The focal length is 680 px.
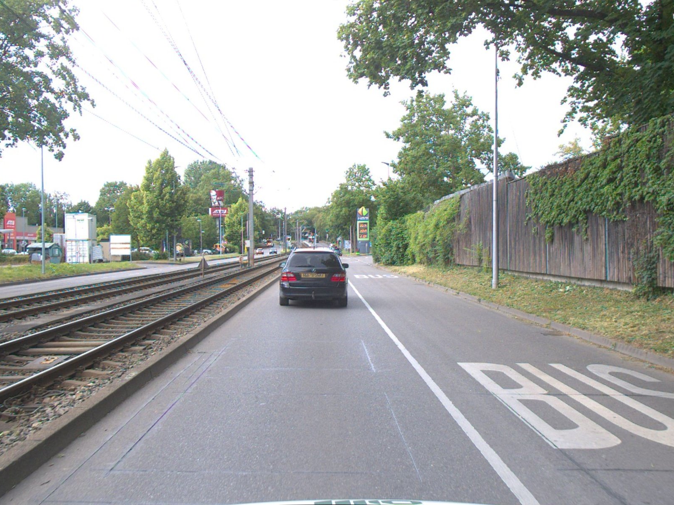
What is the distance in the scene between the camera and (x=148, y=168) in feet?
248

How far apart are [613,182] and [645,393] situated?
8357 millimetres

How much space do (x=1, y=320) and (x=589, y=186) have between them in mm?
13162

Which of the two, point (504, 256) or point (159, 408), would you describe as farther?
point (504, 256)

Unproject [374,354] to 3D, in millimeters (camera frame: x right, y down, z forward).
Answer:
(546, 1408, 9816)

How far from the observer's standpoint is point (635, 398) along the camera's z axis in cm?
694

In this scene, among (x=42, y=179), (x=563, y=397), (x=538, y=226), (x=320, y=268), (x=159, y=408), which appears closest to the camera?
(x=159, y=408)

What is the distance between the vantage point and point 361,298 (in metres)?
20.4

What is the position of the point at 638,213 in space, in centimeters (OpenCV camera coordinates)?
(607, -74, 1374)

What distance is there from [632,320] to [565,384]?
4678 mm

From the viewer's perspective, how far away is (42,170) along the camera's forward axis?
3946 centimetres

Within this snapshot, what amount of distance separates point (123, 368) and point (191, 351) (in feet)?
5.76

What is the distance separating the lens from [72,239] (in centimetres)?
7518

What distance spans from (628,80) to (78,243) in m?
68.9

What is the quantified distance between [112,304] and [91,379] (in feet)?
32.8

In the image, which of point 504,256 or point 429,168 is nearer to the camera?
point 504,256

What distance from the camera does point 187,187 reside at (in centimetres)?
7693

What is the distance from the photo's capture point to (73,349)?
32.4 feet

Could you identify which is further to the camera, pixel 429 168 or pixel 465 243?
pixel 429 168

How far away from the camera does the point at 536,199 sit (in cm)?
1984

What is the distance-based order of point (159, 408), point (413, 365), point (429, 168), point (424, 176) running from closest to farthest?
point (159, 408) → point (413, 365) → point (429, 168) → point (424, 176)

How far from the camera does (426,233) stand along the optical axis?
36368 mm

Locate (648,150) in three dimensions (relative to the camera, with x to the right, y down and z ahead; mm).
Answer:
(5819, -1817, 12737)
